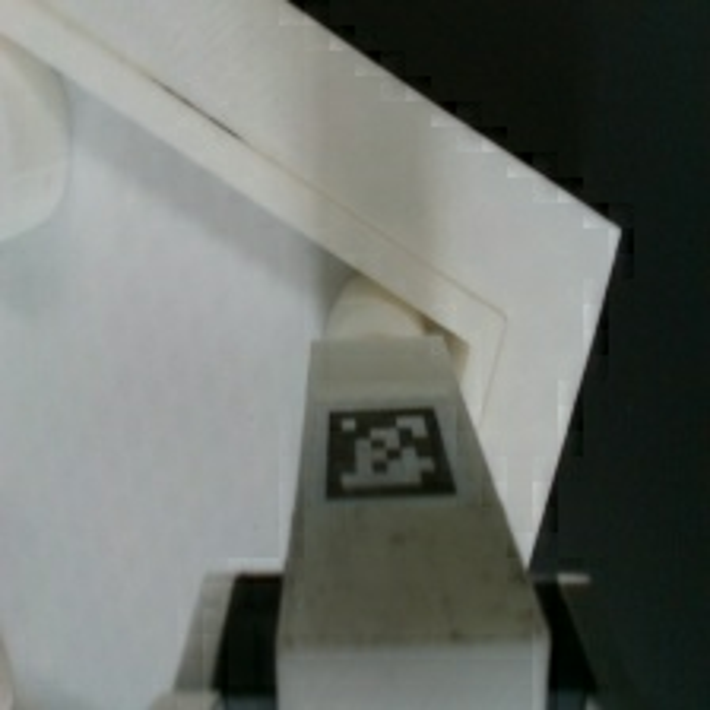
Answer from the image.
What is the Euclidean distance between the leg located at 375,312 and point 388,122? No need to be exact.
1 in.
Can you measure point 407,80 to point 641,489?
A) 6 in
B) 3 in
C) 4 in
C
The leg located at 375,312 closer than point 692,667?
A) No
B) Yes
B
From the camera, how far is point 603,96?
A) 6 in
B) 11 in
C) 4 in
D) 8 in
A
What depth does the camera see point 388,122 at?
A) 3 in
B) 5 in
B
How far into the scene is point 667,511, counting from the camera?
A) 2 in
B) 12 in
C) 6 in
D) 3 in
C
Where along the depth axis is point 641,489, counting from the camera?
A) 6 in
B) 4 in
A
